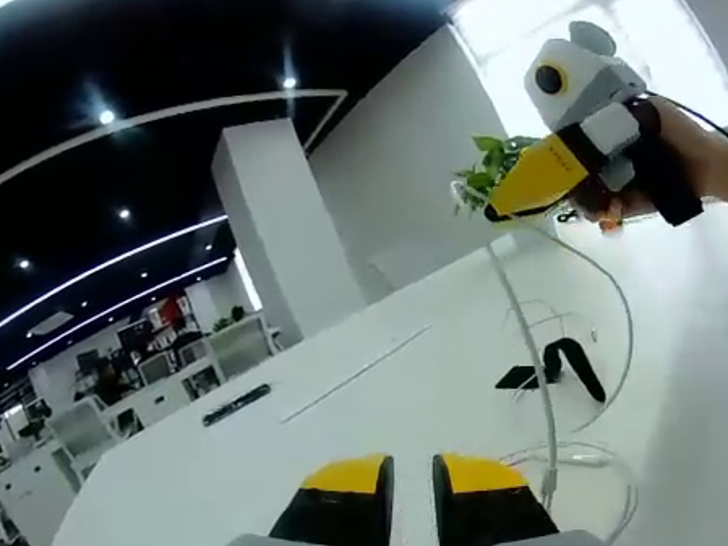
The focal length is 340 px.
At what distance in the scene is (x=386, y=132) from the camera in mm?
3020

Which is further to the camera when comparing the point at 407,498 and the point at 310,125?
the point at 310,125

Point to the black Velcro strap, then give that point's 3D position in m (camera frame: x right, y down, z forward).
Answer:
(581,362), at (0.143, 0.058, 0.189)

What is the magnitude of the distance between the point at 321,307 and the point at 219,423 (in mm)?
2259

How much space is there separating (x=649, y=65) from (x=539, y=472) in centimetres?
238.7

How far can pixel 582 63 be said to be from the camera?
0.167 m

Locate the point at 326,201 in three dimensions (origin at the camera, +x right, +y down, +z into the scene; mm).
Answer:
(-455, -852, 4037)

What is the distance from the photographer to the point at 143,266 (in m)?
4.612

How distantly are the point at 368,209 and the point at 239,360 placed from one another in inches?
82.68

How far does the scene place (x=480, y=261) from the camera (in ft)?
3.428

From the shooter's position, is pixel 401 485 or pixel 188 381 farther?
pixel 188 381

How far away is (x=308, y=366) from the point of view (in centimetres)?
65.6

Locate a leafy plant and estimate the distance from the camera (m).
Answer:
(495, 167), 0.875 m

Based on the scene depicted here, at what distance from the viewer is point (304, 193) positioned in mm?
2934

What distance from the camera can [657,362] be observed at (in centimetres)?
16.9

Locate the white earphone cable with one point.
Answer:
(527, 334)

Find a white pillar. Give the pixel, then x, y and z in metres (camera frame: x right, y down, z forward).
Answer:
(282, 237), at (-0.666, -0.294, 2.750)

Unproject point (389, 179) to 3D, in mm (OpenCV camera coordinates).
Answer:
(233, -895, 3173)

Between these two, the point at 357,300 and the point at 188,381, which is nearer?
the point at 188,381

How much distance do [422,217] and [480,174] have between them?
6.898 ft

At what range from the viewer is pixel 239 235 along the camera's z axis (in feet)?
9.756
